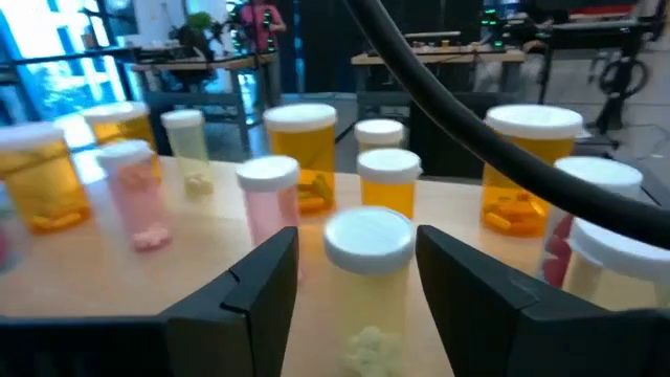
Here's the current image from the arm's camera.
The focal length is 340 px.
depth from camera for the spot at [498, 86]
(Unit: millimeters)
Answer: About 2545 millimeters.
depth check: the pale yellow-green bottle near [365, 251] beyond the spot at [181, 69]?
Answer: No.
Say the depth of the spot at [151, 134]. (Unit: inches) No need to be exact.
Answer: About 11 inches.
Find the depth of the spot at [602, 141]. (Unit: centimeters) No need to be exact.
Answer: About 262 centimeters.
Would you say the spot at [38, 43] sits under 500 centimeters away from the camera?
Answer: Yes.
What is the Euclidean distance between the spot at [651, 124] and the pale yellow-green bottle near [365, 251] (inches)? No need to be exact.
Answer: About 170 inches.
